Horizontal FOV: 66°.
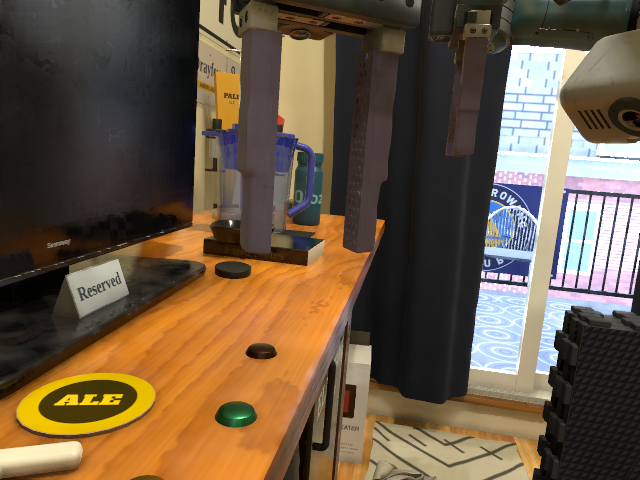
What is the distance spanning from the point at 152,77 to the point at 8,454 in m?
0.612

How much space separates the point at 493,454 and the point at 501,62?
1.630 meters

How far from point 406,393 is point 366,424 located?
26.5 centimetres

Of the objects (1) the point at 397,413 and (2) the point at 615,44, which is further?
(1) the point at 397,413

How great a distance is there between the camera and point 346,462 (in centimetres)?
194.9

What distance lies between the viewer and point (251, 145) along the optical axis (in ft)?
0.713

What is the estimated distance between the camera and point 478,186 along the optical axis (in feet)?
6.759

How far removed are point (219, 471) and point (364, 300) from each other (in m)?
1.997

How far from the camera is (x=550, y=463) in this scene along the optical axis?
1237 millimetres

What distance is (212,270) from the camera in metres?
0.823

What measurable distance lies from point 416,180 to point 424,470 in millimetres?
1157

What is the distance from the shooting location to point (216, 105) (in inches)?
64.63

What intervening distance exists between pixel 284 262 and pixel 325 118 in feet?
4.615

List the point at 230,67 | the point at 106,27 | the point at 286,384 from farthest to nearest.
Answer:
the point at 230,67, the point at 106,27, the point at 286,384

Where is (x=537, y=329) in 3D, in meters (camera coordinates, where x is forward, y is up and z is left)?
(2.191, -0.401, -0.974)

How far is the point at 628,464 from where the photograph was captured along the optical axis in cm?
118.5

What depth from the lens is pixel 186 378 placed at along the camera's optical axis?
42.6cm

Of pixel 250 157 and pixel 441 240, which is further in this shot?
pixel 441 240

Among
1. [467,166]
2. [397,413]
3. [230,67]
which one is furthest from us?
[397,413]

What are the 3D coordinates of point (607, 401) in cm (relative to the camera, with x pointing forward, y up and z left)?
(117.2, -38.7, -68.9)

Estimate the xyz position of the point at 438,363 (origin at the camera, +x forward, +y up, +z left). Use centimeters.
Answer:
(208.2, -52.5, -50.4)

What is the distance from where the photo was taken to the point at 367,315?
7.523ft
